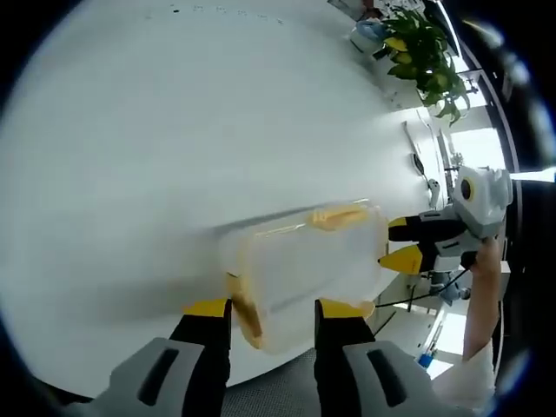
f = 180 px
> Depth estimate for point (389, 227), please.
20.7 cm
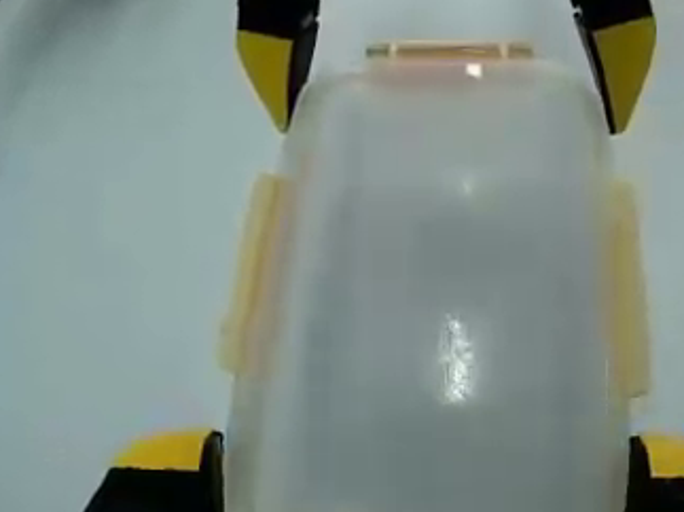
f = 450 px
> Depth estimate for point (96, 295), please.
24.2 cm
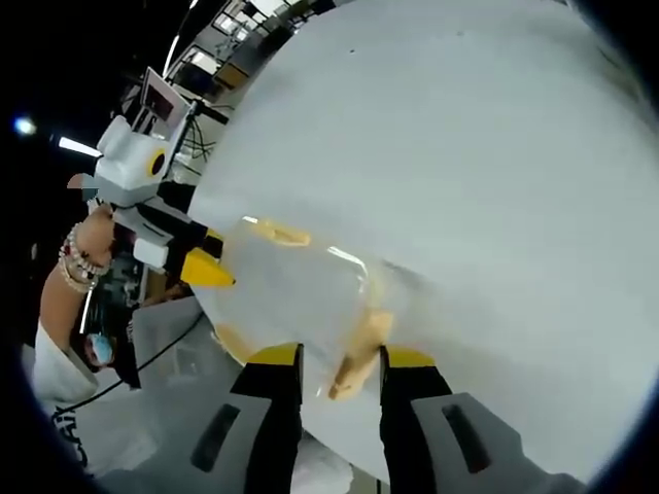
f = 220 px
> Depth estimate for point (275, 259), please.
26.7 cm
